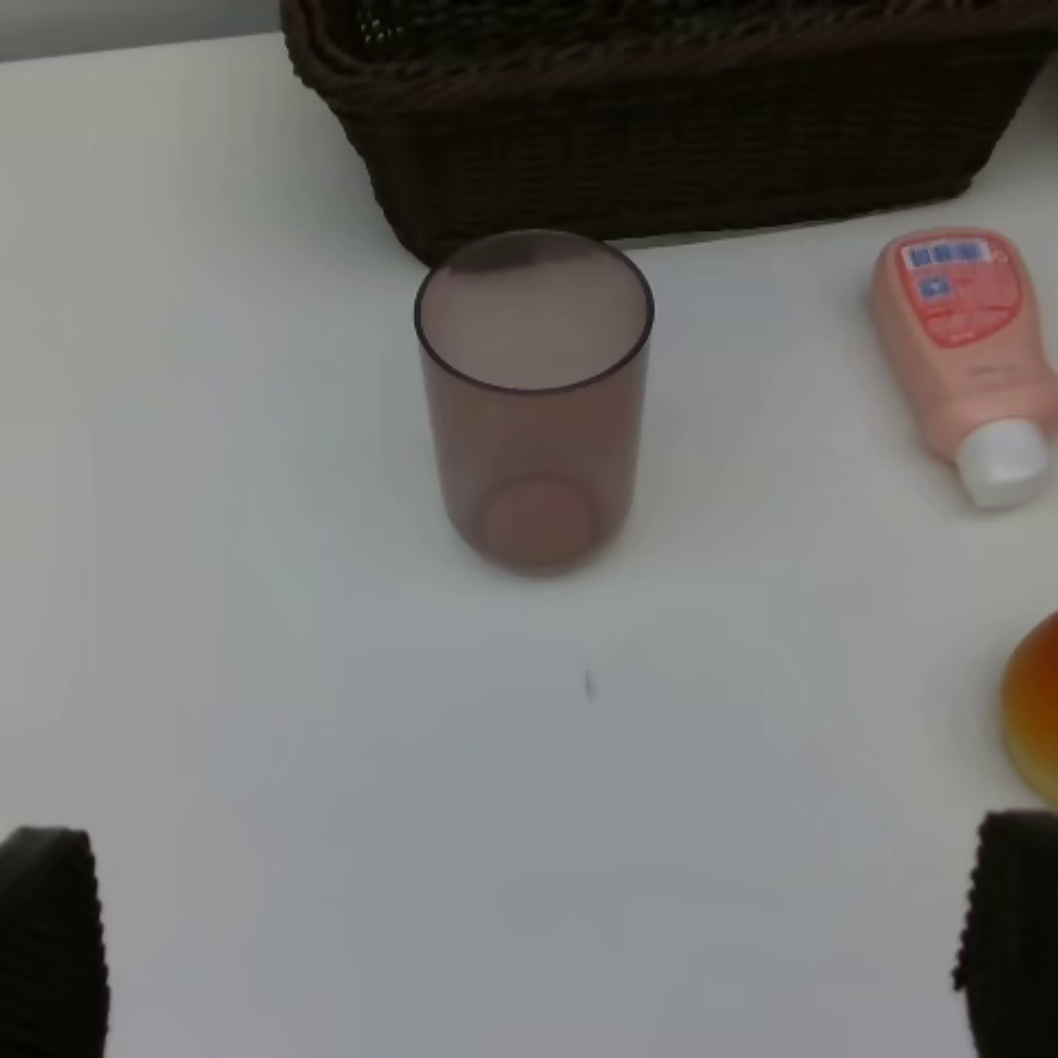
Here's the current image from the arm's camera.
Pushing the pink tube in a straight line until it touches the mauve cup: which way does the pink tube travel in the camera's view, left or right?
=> left
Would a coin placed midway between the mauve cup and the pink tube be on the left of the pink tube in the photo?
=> yes
